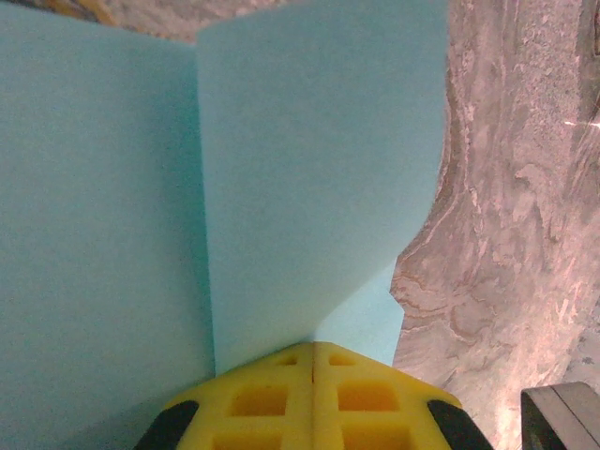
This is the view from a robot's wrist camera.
closer to camera: the surface at 576,87 or the surface at 338,84?
The surface at 338,84.

Work out how far the surface at 510,366 is from the camera's viewpoint.
0.265 m.

Tell me the distance from the camera to the surface at 529,279.
0.219 m.

What's the depth to the surface at 363,92?
0.072 m.

How far does the surface at 532,171 lie from the point of view of this shot?
0.160 m.

Distance from the surface at 510,366 to the surface at 576,87?
0.195 m.

